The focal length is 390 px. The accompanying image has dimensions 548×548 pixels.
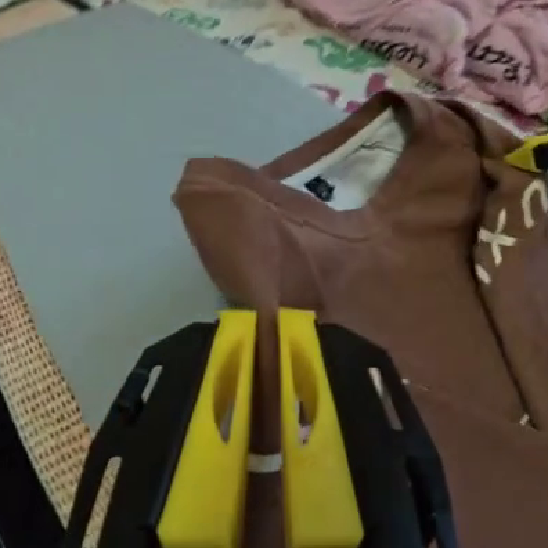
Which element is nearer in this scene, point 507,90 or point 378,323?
point 378,323

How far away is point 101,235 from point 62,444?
0.573 ft

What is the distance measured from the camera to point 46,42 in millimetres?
569

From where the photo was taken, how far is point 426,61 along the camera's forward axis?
55.8cm

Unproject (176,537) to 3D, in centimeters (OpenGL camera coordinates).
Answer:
(-1.7, -4.5, -5.6)

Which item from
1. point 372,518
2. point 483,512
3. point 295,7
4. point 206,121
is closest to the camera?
point 372,518

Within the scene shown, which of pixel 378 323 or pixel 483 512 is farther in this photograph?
pixel 378 323

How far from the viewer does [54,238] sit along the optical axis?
0.31 m

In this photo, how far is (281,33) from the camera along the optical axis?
0.63 meters

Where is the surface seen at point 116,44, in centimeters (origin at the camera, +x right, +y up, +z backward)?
(-25.5, 38.4, -55.4)

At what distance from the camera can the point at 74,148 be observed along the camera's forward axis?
382 millimetres

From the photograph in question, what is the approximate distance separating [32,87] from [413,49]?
59.6 cm

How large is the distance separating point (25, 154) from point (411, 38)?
1.968ft

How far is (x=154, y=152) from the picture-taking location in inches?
15.12

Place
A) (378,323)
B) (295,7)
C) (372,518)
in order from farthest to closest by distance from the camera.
(295,7), (378,323), (372,518)

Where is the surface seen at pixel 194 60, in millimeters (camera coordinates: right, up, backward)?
(-115, 319, -526)

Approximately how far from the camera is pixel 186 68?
0.51 metres

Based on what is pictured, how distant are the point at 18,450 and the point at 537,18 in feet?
2.88

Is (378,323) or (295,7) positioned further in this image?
(295,7)

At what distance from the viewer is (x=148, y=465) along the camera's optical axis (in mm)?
69

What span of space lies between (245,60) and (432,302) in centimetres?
45.0

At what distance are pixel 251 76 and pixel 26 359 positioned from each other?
44.9cm

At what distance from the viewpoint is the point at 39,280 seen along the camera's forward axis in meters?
0.28
